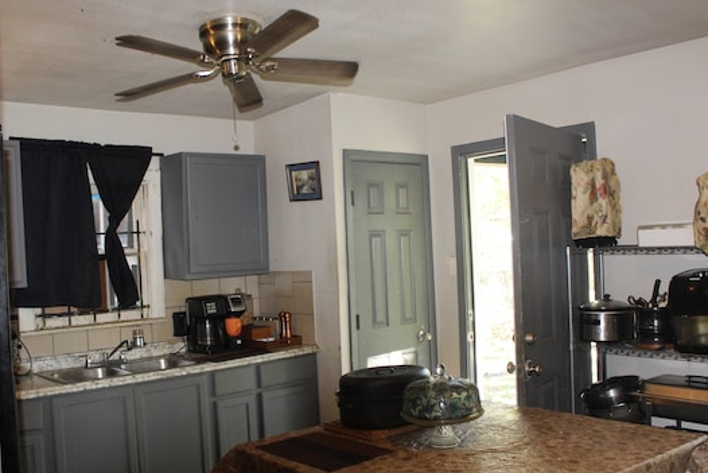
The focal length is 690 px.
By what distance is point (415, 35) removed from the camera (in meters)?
3.30

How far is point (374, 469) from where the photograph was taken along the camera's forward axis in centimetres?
216

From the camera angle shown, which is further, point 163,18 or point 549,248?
point 549,248

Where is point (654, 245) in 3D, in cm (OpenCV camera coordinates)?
(150, 5, 349)

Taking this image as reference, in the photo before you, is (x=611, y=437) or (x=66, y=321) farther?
(x=66, y=321)

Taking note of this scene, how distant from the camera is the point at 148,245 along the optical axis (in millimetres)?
4728

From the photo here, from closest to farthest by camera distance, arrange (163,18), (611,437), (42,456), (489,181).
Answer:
(611,437)
(163,18)
(42,456)
(489,181)

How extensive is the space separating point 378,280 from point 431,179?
2.84ft

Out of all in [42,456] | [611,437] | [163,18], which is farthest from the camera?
[42,456]

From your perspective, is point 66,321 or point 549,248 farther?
point 66,321

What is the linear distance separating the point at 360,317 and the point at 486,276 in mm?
2152

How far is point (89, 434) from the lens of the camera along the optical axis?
3779 millimetres

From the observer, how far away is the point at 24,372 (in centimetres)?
414

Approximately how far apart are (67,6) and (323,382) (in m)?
2.88

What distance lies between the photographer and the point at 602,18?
3.17m

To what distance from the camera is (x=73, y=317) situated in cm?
438

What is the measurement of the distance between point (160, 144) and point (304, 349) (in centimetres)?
175

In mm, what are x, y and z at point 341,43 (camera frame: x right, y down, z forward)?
(-63, -935, 3360)

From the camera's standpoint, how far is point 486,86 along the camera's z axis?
4.48 meters

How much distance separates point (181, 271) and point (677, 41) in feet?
10.6

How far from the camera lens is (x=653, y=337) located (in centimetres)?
350

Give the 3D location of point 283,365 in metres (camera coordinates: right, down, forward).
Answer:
(-0.47, 0.86, 4.55)

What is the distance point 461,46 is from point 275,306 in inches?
94.0
